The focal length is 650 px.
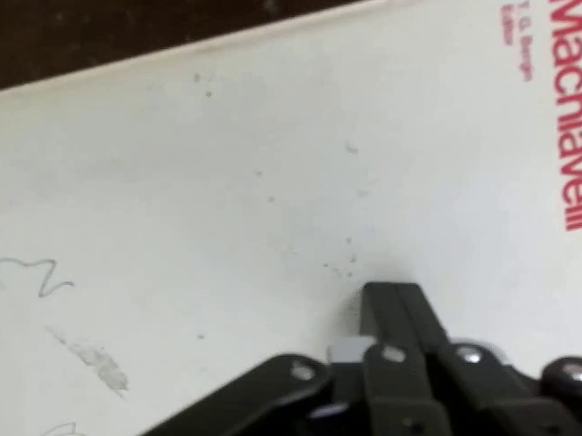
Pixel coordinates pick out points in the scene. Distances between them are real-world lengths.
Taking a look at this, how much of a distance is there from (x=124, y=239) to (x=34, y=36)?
0.173 feet

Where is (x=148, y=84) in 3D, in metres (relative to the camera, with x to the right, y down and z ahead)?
(-0.034, -0.032, 0.157)

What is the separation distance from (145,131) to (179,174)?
0.013 m

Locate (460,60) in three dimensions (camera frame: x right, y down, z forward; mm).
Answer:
(40, -38, 159)

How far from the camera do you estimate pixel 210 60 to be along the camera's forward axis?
15.6cm

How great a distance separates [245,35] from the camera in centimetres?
15.5

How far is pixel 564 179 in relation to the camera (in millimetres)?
169

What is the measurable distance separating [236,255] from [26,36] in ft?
0.238

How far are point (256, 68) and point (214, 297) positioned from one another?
6.0 cm

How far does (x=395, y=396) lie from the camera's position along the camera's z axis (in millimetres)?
107

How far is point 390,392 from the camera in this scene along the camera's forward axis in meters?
0.110

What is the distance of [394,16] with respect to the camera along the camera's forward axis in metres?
0.156

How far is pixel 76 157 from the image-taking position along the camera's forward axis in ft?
0.527

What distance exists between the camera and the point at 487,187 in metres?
0.169

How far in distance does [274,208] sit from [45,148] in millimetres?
59

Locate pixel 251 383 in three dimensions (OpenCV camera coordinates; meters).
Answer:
(-0.007, 0.030, 0.114)

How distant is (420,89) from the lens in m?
0.161

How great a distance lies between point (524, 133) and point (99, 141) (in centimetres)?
10.5
